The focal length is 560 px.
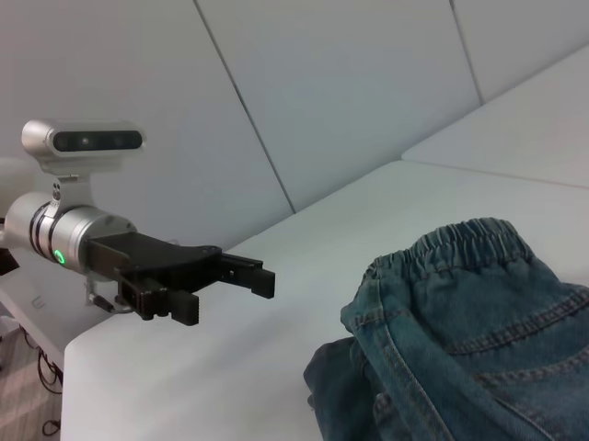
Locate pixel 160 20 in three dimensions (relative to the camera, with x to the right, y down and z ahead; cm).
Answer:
(-19.3, -27.9, 77.8)

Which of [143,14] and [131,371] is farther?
[143,14]

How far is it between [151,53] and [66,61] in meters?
0.111

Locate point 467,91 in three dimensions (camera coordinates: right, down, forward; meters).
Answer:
(0.294, -0.229, 0.982)

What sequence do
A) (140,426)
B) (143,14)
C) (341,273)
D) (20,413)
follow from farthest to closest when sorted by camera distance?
(20,413) → (143,14) → (341,273) → (140,426)

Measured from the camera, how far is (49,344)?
5.576 feet

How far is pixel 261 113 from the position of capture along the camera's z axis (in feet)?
2.824

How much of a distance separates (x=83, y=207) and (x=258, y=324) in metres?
0.241

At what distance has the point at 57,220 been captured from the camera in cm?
44.7

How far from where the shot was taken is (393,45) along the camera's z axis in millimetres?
911

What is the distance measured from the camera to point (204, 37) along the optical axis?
2.639 feet

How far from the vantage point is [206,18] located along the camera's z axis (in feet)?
2.624

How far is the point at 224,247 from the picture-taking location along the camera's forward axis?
891 millimetres

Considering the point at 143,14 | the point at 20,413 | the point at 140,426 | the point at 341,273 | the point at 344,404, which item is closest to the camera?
the point at 344,404

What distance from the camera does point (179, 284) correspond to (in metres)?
0.394

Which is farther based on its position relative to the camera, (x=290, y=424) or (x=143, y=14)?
(x=143, y=14)

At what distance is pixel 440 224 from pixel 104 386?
430 millimetres

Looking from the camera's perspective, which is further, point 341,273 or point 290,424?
point 341,273

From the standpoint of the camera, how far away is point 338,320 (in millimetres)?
559

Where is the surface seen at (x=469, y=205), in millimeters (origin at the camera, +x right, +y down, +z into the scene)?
(201, -20, 663)

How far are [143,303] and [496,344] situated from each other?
0.237m

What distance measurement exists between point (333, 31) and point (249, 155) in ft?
0.763

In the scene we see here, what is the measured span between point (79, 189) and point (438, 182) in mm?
481
